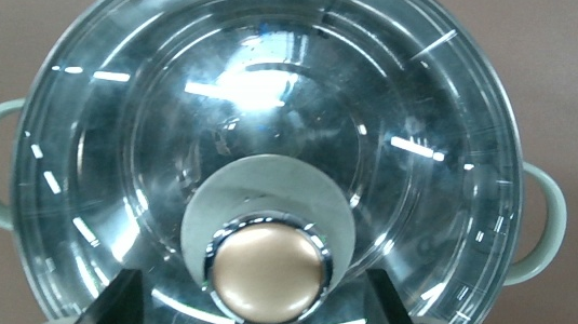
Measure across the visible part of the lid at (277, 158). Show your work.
Physical size ≈ 23.8 cm
Opposite edges: (15, 158), (520, 158)
Apparent size = 520 − 15 = 505 px
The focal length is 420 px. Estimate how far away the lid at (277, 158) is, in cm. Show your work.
Depth = focal length × physical size / apparent size = 420 × 23.8 / 505 = 19.8 cm
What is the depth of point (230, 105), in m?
0.216
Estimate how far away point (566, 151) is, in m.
0.337
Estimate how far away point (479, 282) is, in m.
0.205
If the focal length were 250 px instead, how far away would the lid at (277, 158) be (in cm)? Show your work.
Depth = focal length × physical size / apparent size = 250 × 23.8 / 505 = 11.8 cm
